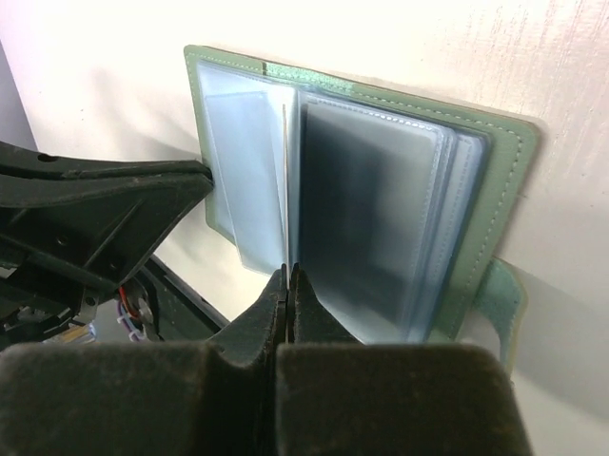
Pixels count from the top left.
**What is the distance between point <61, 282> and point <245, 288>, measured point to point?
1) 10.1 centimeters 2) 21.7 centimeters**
1)

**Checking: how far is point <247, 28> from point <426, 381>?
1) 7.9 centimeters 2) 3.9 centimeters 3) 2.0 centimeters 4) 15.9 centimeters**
4)

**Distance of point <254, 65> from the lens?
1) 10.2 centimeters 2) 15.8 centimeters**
2)

